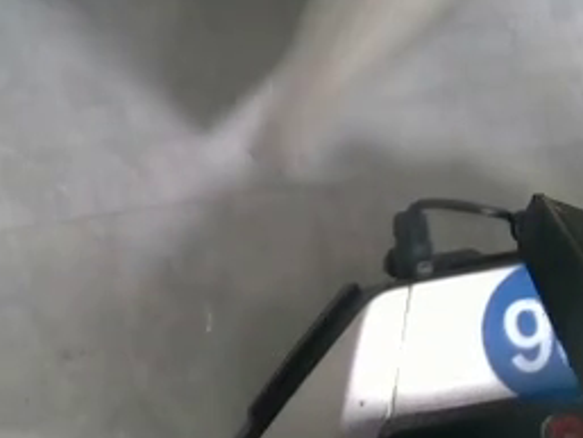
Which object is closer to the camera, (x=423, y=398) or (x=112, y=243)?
(x=423, y=398)

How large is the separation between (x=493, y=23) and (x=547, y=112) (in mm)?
102

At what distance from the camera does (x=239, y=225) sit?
71.5 cm

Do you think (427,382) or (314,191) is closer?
(427,382)

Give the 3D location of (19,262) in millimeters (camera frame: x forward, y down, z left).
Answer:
(679, 41, 262)

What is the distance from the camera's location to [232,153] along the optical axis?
0.716 metres

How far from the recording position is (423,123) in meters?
0.744

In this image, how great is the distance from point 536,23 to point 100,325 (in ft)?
1.690

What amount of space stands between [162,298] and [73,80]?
22.6 centimetres

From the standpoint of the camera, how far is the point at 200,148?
0.711 m

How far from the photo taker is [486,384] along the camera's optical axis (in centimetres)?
49.5

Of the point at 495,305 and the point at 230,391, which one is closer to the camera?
the point at 495,305

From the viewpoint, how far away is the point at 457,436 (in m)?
0.493

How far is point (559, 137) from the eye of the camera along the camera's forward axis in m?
0.763

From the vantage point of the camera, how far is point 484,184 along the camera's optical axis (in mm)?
751

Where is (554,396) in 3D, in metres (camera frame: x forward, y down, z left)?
(0.501, 0.117, -0.170)

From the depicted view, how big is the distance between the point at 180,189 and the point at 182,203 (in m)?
0.013

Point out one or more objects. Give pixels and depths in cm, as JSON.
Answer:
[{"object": "floor", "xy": [41, 112], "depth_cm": 68.8}]
